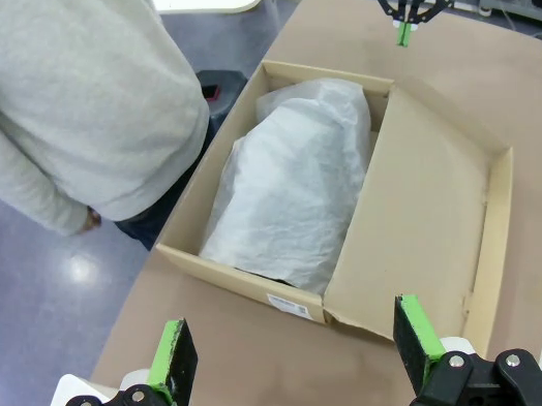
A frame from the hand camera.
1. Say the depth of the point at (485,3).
1836 mm
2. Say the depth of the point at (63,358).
1527 mm
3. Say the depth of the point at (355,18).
763 mm
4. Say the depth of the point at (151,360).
493 mm
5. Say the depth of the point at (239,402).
446 mm
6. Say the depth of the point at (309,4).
818 mm
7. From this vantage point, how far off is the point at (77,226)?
609 mm
